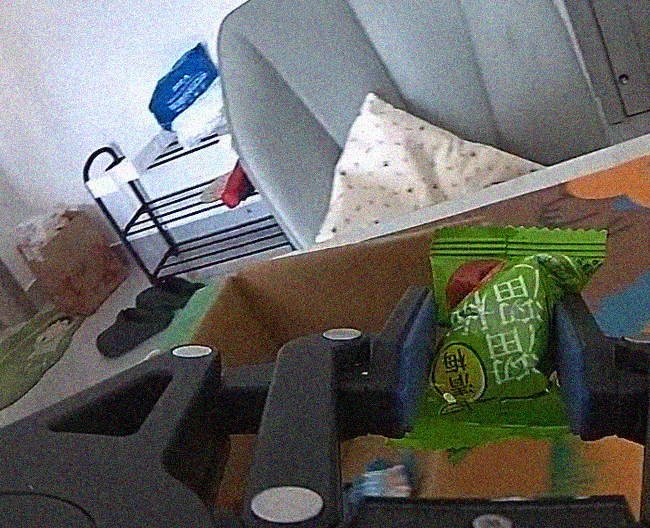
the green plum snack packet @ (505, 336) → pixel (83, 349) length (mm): 2428
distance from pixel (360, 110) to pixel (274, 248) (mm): 1325
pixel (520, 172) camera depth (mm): 895
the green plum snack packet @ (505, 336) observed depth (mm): 122
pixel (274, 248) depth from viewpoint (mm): 2199
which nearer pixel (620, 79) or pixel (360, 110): pixel (360, 110)
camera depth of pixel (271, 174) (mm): 831
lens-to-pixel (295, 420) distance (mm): 80
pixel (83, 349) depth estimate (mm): 2355
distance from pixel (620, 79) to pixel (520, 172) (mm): 1137
